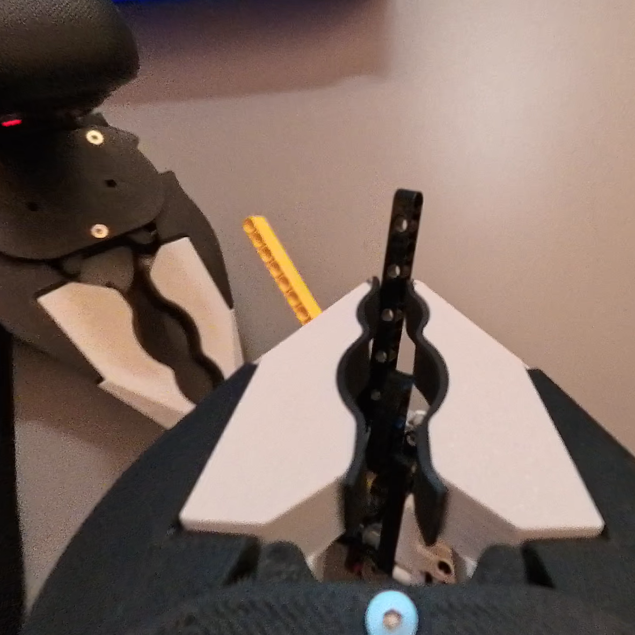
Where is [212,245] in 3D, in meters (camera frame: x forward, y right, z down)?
(0.231, -0.049, -0.036)

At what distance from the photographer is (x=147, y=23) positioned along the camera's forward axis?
35.3cm

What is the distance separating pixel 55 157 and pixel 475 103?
0.231 m

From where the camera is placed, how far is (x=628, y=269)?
0.732 ft

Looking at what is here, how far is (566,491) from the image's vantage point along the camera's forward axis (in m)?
0.062

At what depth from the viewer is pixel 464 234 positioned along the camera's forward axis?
0.256 m

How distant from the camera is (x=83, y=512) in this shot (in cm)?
29.5

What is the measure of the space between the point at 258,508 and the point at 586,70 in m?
0.318

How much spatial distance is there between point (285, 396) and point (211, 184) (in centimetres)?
25.5

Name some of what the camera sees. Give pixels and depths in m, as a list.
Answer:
- plain grey desk [604, 140]: 0.240 m

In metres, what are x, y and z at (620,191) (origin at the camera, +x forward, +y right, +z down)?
(0.232, 0.184, -0.076)

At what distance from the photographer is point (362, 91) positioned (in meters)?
0.293

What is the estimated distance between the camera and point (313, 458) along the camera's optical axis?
0.075 metres

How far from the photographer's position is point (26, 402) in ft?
1.056
